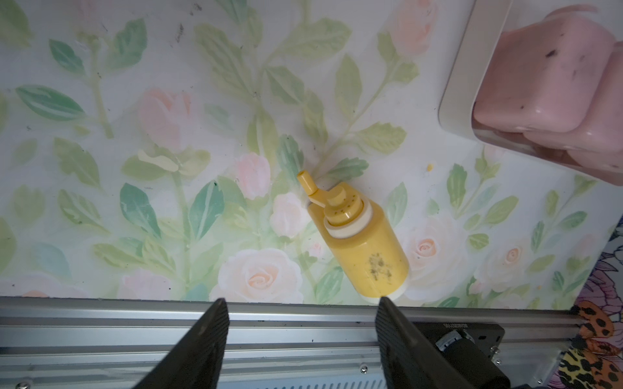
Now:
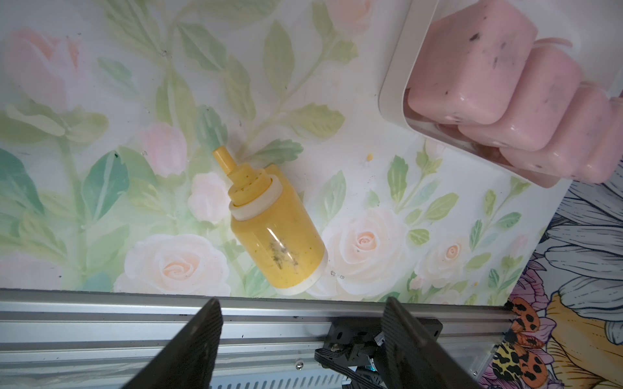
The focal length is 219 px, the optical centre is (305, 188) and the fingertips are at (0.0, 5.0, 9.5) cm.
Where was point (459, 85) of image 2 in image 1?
[536, 99]
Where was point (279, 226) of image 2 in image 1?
[376, 243]
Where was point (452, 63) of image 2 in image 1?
[526, 78]
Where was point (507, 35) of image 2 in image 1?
[586, 48]
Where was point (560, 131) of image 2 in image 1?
out of view
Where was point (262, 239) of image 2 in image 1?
[362, 254]
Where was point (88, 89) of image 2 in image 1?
[196, 131]
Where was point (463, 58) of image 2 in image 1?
[539, 74]
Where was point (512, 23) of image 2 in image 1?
[590, 37]
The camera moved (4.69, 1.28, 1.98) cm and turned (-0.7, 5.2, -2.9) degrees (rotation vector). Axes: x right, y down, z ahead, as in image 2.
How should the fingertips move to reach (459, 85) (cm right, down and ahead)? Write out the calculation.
Match in image 1: (536, 99)
Lens distortion: small
With the camera's turn undone = (536, 99) rotated by (0.7, -5.2, 2.9) degrees = (502, 114)
Parallax in x = 502 - 459 = 43 px
Pixels from centre = 502 - 305 = 197 px
Depth = (focal length × move right - pixels from centre × move ahead) / parallax = (219 × 4.69 - 197 × 1.98) / 43 = (1027.11 - 390.06) / 43 = 637.05 / 43 = 14.8 cm
Right of the camera ≈ 10.4 cm
Down from the camera ≈ -6.6 cm
Offset = (right, down, depth) - fingertips = (10.4, -6.6, 14.8) - (0.0, 5.0, 9.5) = (10.4, -11.6, 5.3) cm
Between the fingers? no
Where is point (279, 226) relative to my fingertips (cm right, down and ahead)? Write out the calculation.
Match in image 1: (376, 243)
Lens distortion: small
With the camera's turn undone = (376, 243) rotated by (0.7, -5.2, 2.9) degrees = (352, 242)
Parallax in x = 352 - 279 = 73 px
Pixels from centre = 352 - 305 = 47 px
Depth = (focal length × move right - pixels from centre × move ahead) / parallax = (219 × 4.69 - 47 × 1.98) / 73 = (1027.11 - 93.06) / 73 = 934.05 / 73 = 12.8 cm
Right of the camera = (x - centre x) × depth / focal length = (279 - 305) × 12.8 / 219 = -1.5 cm
Down from the camera = (y - centre y) × depth / focal length = (226 - 188) × 12.8 / 219 = 2.2 cm
Offset = (right, down, depth) - fingertips = (-1.5, 2.2, 12.8) - (0.0, 5.0, 9.5) = (-1.5, -2.8, 3.3) cm
Between the fingers? no
